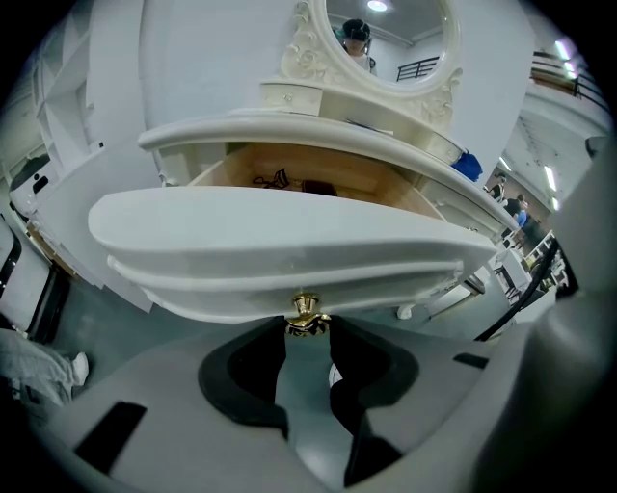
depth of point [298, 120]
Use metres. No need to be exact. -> 0.13 metres
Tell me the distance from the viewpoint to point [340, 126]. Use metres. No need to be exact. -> 0.14 metres
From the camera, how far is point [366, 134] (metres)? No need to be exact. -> 0.14 metres
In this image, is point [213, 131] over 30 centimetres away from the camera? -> No
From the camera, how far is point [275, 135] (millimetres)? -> 139 millimetres
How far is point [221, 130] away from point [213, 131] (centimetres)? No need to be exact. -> 1 centimetre
